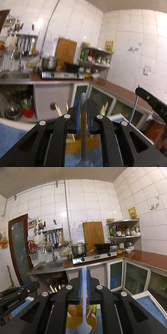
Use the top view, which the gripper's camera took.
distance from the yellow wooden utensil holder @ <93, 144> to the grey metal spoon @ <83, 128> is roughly 20.6 centimeters
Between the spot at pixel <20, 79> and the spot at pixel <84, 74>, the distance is 100.7 centimeters.
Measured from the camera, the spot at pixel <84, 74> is 136.3 centimeters away.
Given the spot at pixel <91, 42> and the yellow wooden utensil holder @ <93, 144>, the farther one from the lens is the spot at pixel <91, 42>.
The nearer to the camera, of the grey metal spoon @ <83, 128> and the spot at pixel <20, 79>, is the grey metal spoon @ <83, 128>.
